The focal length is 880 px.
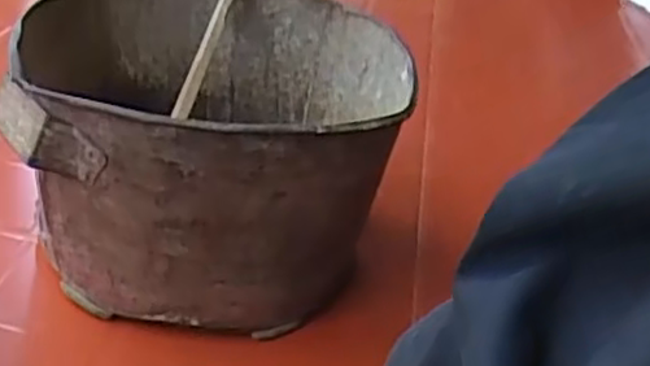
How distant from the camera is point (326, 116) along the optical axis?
0.938m

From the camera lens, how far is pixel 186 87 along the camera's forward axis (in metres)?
0.899

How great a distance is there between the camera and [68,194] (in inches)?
27.40

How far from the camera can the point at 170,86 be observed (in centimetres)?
94.8

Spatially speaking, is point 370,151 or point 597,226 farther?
point 370,151

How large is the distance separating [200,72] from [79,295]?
27.9 cm

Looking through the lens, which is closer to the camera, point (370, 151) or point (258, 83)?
point (370, 151)

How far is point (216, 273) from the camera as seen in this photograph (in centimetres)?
71.8

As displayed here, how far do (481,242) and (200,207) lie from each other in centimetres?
42.5

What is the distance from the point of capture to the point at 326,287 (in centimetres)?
79.8

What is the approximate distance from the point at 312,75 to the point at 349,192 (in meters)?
0.265

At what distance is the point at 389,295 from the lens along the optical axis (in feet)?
2.833

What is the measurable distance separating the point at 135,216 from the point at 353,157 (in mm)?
177

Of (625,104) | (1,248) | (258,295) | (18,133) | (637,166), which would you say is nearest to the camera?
(637,166)

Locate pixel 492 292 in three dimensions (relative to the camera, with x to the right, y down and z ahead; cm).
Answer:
(4.8, 3.2, 27.1)

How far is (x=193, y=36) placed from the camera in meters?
0.952

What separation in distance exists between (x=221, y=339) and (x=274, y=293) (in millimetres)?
59

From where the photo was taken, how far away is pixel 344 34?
3.010 ft

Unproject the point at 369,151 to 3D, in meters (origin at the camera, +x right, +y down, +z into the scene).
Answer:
(0.034, -0.026, 0.711)

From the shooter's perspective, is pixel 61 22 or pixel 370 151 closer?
pixel 370 151

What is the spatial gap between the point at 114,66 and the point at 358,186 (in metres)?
0.326

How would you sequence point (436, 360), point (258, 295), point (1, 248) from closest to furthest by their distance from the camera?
point (436, 360)
point (258, 295)
point (1, 248)

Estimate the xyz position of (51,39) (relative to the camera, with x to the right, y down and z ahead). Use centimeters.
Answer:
(-26.9, -14.1, 83.8)
